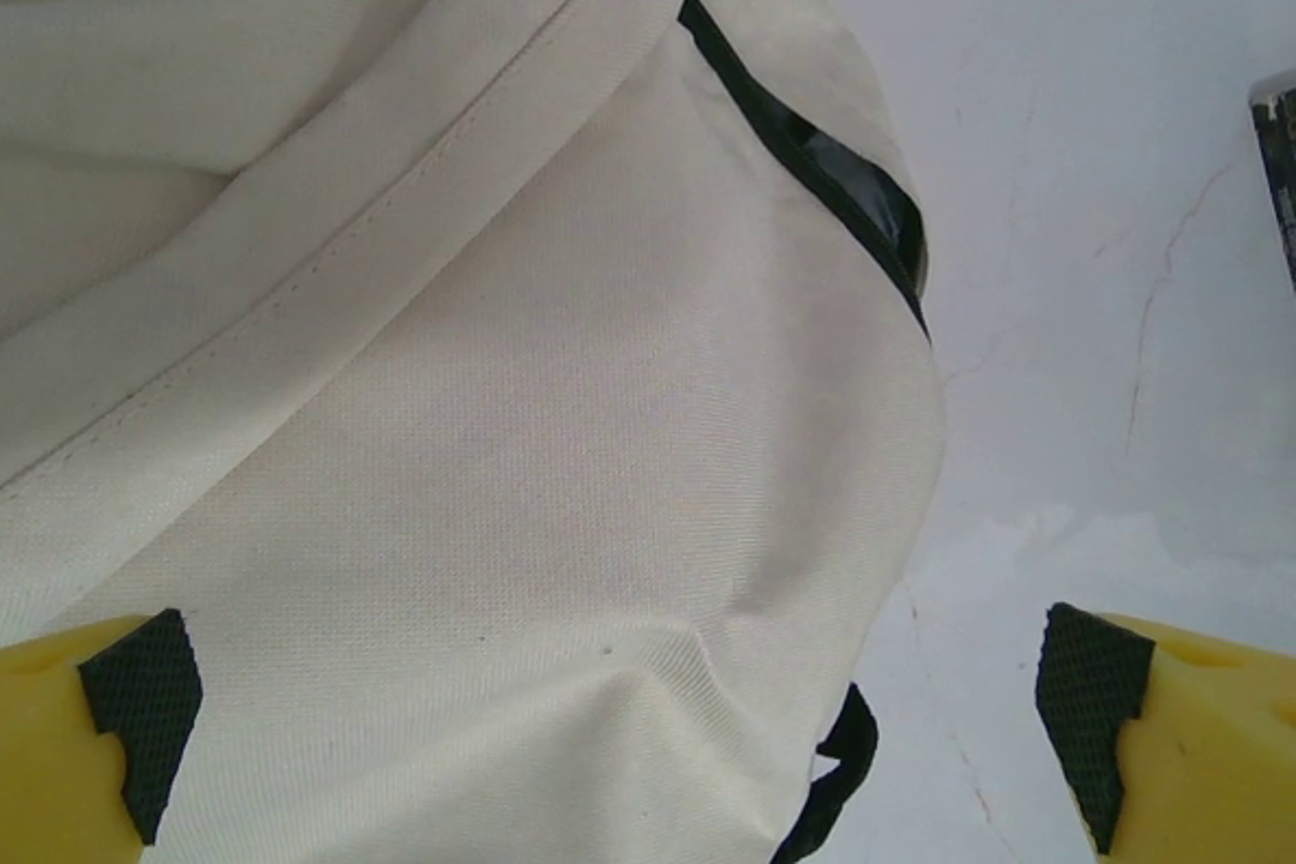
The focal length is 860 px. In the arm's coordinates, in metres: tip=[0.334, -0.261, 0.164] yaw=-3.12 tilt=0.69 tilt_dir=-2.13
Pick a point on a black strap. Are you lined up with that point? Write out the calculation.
Black strap: pixel (806, 169)
Spot straight below the gripper: (445, 549)
Offset right in the image ≈ 0.114 m
Offset up in the image ≈ 0.098 m
Image right, in the arm's axes = (cos(yaw), sin(yaw)) = (cos(-3.12), sin(-3.12)) = (-1.000, -0.022)
Image up, in the arm's axes = (-sin(yaw), cos(yaw)) = (0.022, -1.000)
Move = offset right · image right + offset up · image up = 0.114 · (-1.000, -0.022) + 0.098 · (0.022, -1.000) = (-0.112, -0.101) m
New position = tip + move = (0.334, -0.261) + (-0.112, -0.101) = (0.222, -0.362) m
Length of the move = √((-0.112)² + (-0.101)²) = 0.151 m
Lined up (within 0.02 m)? 0.151 ≥ 0.02, so no
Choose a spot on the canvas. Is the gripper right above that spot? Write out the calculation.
Canvas: pixel (448, 426)
Spot straight below the gripper: (445, 549)
Offset right in the image ≈ 0.001 m
Offset up in the image ≈ 0.024 m
Image right, in the arm's axes = (cos(yaw), sin(yaw)) = (cos(-3.12), sin(-3.12)) = (-1.000, -0.022)
Image up, in the arm's axes = (-sin(yaw), cos(yaw)) = (0.022, -1.000)
Move = offset right · image right + offset up · image up = 0.001 · (-1.000, -0.022) + 0.024 · (0.022, -1.000) = (0.000, -0.024) m
New position = tip + move = (0.334, -0.261) + (0.000, -0.024) = (0.334, -0.285) m
Length of the move = √(0.000² + (-0.024)²) = 0.024 m
Lined up (within 0.02 m)? 0.024 ≥ 0.02, so no
